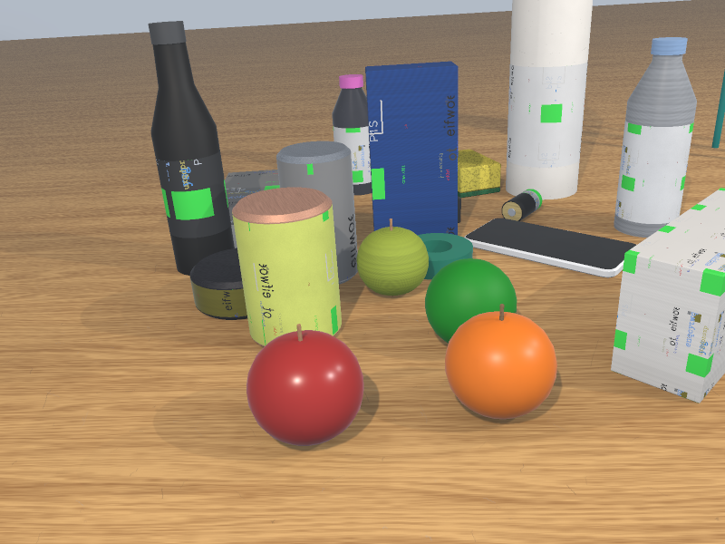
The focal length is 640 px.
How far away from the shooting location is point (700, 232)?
42.8 cm

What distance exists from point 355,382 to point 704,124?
0.977 m

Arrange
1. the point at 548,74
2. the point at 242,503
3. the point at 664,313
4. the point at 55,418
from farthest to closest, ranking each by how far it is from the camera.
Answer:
the point at 548,74, the point at 55,418, the point at 664,313, the point at 242,503

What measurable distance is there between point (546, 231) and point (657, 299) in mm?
269

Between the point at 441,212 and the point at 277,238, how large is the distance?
0.828 feet

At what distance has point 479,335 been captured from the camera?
381 mm

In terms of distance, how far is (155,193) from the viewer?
90.1cm

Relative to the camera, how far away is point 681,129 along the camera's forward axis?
23.96 inches

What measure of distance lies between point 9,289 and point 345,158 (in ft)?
1.171

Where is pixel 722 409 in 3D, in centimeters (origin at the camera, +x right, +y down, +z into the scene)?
(22.3, 8.5, 39.8)

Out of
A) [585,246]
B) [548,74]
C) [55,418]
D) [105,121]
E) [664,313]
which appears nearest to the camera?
[664,313]

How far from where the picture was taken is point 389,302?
0.556m

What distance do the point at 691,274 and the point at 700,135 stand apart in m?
0.762

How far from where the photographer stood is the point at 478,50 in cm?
236.3

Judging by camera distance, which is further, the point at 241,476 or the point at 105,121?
the point at 105,121

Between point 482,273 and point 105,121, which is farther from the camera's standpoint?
point 105,121

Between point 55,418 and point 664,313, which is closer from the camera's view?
point 664,313

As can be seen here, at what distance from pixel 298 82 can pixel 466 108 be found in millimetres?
685

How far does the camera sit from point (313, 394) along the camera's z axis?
35.5 cm

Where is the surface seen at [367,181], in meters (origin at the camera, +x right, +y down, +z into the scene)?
(0.006, -0.117, 0.835)

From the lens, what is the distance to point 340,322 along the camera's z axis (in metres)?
0.509

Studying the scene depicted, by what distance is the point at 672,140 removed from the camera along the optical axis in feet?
2.008

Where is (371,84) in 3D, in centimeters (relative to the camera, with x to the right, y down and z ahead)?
(0.8, -17.5, 60.1)
